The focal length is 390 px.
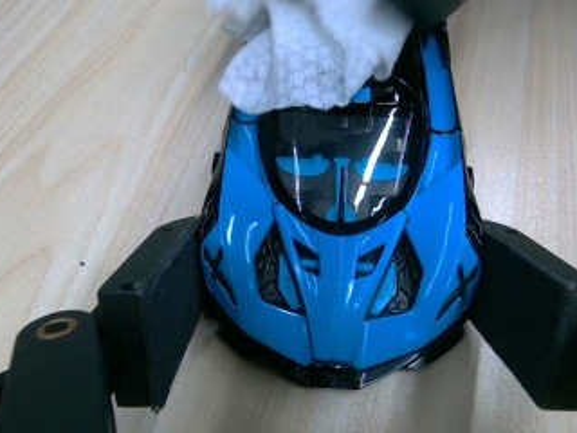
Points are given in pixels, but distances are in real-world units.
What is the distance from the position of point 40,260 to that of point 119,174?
0.112 ft

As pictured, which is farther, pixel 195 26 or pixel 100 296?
pixel 195 26

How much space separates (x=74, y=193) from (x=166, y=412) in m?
0.07

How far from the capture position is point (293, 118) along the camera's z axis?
0.281ft

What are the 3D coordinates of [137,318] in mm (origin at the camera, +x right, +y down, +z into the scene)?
(-23, 16, 61)

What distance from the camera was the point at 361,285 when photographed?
7.3 centimetres

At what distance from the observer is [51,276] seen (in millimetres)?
112

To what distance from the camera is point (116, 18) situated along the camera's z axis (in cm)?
16.0

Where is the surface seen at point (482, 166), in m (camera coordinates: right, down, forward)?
(0.063, -0.016, 0.124)

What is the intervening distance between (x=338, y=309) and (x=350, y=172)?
0.03 metres

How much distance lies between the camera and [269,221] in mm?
79

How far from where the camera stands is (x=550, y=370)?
0.210 feet

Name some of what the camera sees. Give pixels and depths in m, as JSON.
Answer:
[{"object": "glossy blue toy car", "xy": [339, 262], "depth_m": 0.075}, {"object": "wipe", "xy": [312, 44], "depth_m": 0.073}]

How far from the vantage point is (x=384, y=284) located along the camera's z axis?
0.242 feet

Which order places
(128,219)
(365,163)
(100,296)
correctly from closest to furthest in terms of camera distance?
(100,296) → (365,163) → (128,219)

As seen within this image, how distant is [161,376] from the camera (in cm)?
6.7

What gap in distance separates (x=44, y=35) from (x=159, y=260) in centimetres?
14.1

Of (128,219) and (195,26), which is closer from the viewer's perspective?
(128,219)
